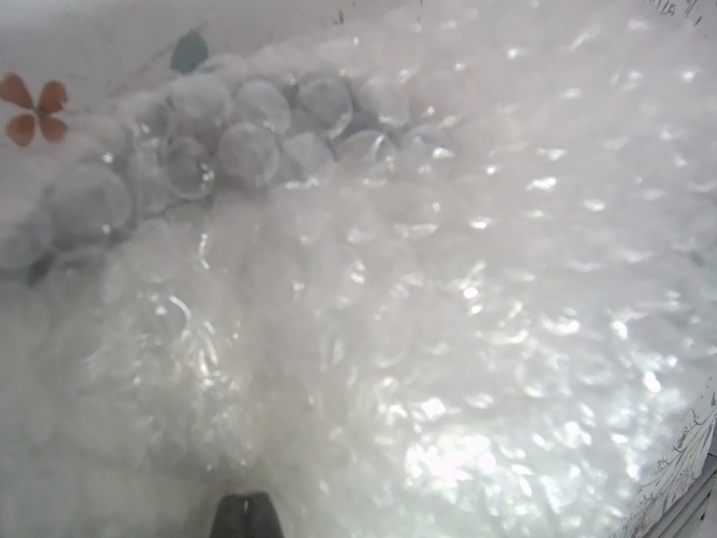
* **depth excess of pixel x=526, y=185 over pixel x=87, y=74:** 1 inch
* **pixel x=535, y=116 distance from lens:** 4 inches
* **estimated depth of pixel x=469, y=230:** 3 inches
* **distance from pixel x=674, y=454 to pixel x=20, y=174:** 22 inches
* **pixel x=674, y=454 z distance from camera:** 18 inches
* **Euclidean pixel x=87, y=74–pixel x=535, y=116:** 4 inches
